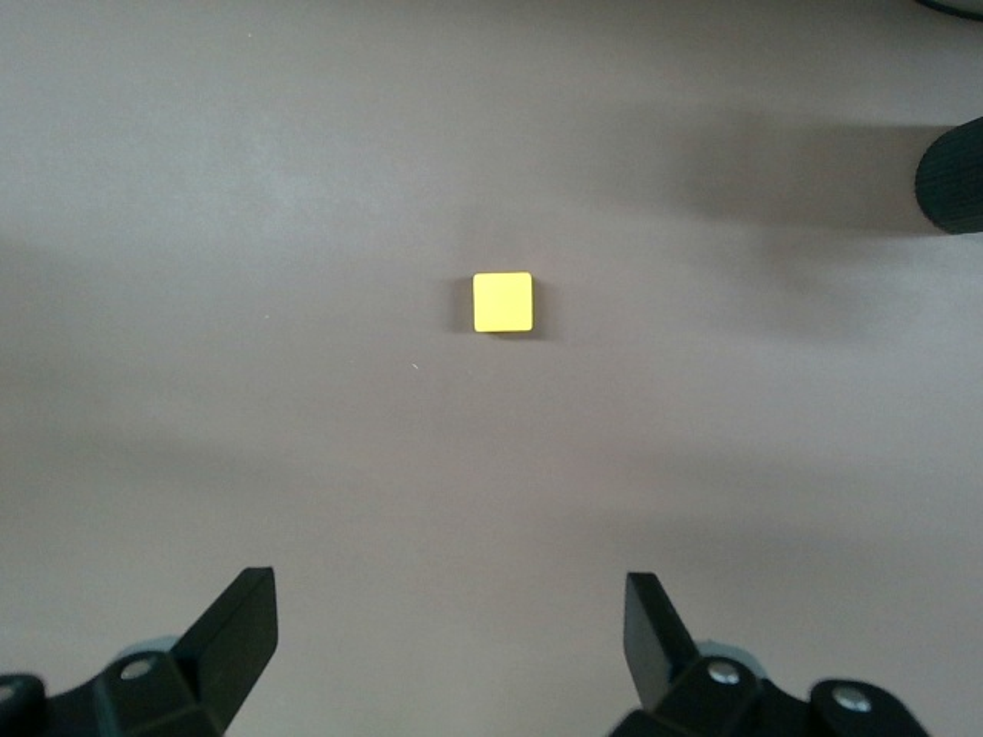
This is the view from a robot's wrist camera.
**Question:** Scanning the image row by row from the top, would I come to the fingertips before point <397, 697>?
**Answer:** yes

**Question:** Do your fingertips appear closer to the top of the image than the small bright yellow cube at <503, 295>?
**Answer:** no

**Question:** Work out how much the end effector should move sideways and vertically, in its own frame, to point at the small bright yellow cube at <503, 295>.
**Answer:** right: 2.1 cm; up: 8.3 cm

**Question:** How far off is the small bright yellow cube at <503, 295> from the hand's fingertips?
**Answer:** 36.8 cm

